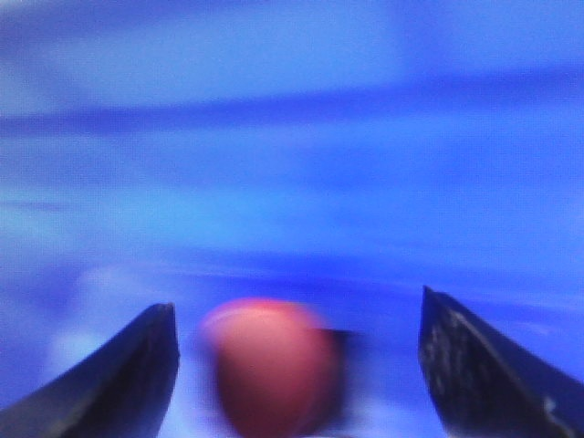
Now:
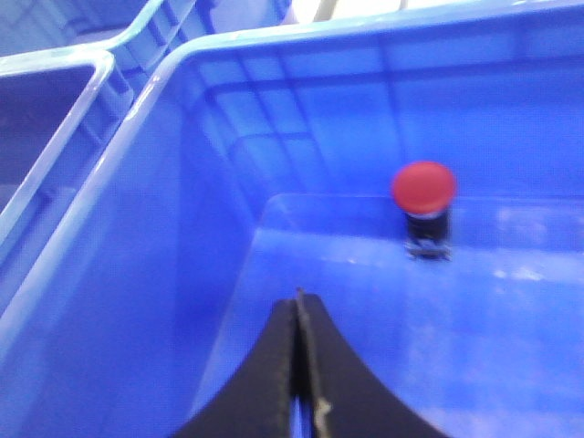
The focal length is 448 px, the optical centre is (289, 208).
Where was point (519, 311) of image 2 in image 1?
out of view
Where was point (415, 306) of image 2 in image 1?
out of view
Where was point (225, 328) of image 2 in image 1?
out of view
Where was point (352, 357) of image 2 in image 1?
on the gripper
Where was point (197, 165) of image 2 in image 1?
out of view
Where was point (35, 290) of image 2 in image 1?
out of view
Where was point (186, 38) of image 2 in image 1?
out of view
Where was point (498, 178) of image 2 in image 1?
[494, 283]
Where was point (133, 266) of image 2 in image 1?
out of view
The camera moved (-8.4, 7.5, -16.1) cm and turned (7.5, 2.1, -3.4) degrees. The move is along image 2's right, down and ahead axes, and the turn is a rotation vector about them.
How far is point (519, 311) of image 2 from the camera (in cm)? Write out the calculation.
In image 1: out of view, so can't triangulate
Depth by eye ≈ 29.7 cm
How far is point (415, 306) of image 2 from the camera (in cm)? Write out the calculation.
In image 1: out of view, so can't triangulate
Depth by eye ≈ 32.0 cm
